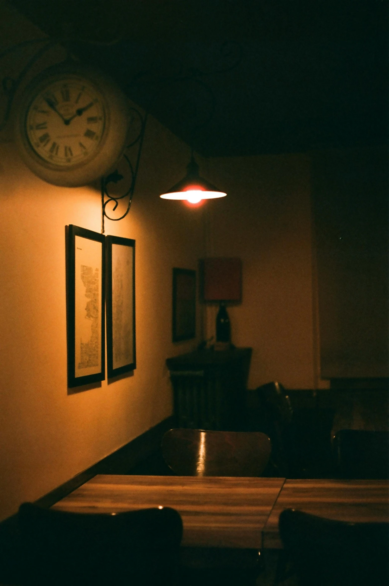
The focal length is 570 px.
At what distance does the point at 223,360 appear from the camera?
434 cm

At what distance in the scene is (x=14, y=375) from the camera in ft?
7.49

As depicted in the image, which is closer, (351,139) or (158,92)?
(158,92)

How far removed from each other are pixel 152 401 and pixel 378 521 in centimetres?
241

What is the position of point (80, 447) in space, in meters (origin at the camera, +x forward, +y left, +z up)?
(2.84, 0.56, -0.77)

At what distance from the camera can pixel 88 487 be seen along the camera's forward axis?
7.17 feet

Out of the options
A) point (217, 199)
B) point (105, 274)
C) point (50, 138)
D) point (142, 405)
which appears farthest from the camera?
point (217, 199)

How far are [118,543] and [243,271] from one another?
4.35 metres

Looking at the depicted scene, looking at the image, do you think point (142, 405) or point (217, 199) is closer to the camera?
point (142, 405)

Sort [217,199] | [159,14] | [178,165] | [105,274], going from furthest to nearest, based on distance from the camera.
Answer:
1. [217,199]
2. [178,165]
3. [105,274]
4. [159,14]

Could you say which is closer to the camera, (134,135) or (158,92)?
(158,92)

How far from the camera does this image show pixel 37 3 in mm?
2389

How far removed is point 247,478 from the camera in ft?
7.30

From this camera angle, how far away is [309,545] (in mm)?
1311

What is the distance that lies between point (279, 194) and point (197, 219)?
0.84 meters

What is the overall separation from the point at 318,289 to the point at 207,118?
1.93 metres

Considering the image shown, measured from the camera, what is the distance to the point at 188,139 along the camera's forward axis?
488cm

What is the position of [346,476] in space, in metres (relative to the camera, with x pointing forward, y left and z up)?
(2.27, -0.60, -0.73)

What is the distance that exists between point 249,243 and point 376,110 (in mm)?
1713

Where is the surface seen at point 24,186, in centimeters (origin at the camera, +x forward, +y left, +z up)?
(237, 71, 44)

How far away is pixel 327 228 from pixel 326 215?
0.39 feet

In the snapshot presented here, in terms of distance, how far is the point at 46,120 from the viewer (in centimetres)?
193

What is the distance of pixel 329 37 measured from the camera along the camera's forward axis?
9.81ft
